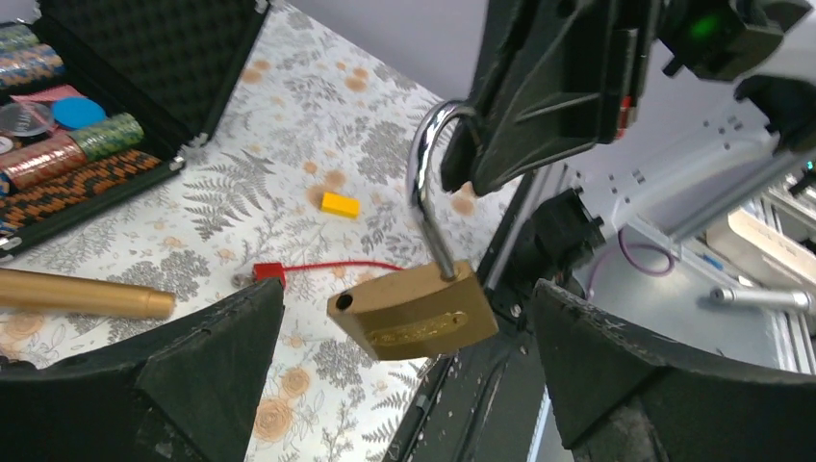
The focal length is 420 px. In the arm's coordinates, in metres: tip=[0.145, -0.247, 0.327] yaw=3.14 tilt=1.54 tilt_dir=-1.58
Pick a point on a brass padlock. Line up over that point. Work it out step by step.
Brass padlock: pixel (415, 313)
Going straight down, the gripper lands at: (388, 310)
Offset right in the picture ≈ 0.011 m
Offset up in the picture ≈ 0.001 m
Picture right, in the arm's axes = (cos(yaw), sin(yaw)) = (cos(3.14), sin(3.14)) = (-1.000, 0.002)
Picture up, in the arm's axes = (-sin(yaw), cos(yaw)) = (-0.002, -1.000)
Move = offset right × picture right + offset up × picture up = 0.011 × (-1.000, 0.002) + 0.001 × (-0.002, -1.000) = (-0.011, -0.001) m
New position = tip + move = (0.145, -0.247) + (-0.011, -0.001) = (0.134, -0.248) m
Length of the move = √((-0.011)² + (-0.001)²) = 0.011 m
Lined up before the move (within 0.02 m)? 0.011 < 0.02, so yes
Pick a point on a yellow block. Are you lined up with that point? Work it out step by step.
Yellow block: pixel (341, 206)
Going straight down, the gripper lands at: (388, 310)
Offset right in the picture ≈ 0.008 m, ignoring height (the point only appears left of the landing spot because of the viewpoint)
Offset up in the picture ≈ 0.298 m
Picture right, in the arm's axes = (cos(yaw), sin(yaw)) = (cos(3.14), sin(3.14)) = (-1.000, 0.002)
Picture up, in the arm's axes = (-sin(yaw), cos(yaw)) = (-0.002, -1.000)
Move = offset right × picture right + offset up × picture up = 0.008 × (-1.000, 0.002) + 0.298 × (-0.002, -1.000) = (-0.009, -0.298) m
New position = tip + move = (0.145, -0.247) + (-0.009, -0.298) = (0.136, -0.545) m
Length of the move = √((-0.009)² + (-0.298)²) = 0.298 m
Lined up (within 0.02 m)? 0.298 ≥ 0.02, so no
